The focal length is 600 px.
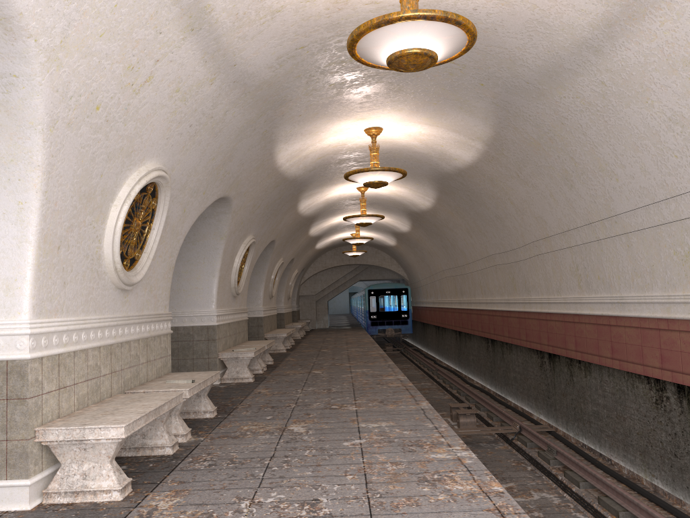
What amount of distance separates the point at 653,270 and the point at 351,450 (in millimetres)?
3959

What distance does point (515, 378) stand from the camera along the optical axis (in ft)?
41.1

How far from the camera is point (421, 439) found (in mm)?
5445

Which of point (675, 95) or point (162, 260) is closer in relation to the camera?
point (675, 95)

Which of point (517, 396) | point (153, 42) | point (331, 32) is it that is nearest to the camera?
point (153, 42)

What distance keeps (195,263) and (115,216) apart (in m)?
4.88

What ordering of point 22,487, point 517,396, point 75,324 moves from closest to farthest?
point 22,487
point 75,324
point 517,396

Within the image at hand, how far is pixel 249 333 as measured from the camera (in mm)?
15927

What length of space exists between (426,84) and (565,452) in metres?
5.10

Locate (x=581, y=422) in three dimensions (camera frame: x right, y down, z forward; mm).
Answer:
(3602, 2485, 9087)

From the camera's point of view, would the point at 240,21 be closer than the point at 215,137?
Yes

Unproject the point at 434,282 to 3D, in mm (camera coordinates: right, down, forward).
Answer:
(3228, 840, 21603)

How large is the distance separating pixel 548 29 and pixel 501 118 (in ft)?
7.69

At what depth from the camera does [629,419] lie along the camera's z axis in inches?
297

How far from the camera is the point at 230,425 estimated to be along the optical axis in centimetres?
642

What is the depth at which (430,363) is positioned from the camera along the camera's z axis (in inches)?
776

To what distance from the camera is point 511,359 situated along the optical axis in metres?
12.7

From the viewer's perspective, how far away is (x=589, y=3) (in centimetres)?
487

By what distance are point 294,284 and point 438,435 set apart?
19.9 m

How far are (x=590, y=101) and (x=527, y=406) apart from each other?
286 inches

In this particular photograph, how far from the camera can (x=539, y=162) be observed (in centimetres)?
814

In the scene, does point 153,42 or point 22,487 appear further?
point 153,42

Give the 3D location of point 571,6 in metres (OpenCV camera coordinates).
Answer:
(1.90, -2.12, 5.01)
